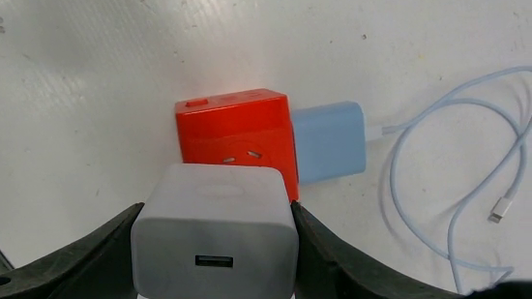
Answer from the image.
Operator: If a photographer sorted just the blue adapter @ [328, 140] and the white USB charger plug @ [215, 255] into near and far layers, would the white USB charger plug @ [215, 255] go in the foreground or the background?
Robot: the foreground
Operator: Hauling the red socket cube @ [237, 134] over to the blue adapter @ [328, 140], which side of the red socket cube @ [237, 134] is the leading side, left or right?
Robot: right
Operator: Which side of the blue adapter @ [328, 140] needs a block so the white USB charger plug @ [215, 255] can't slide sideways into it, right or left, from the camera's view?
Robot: left
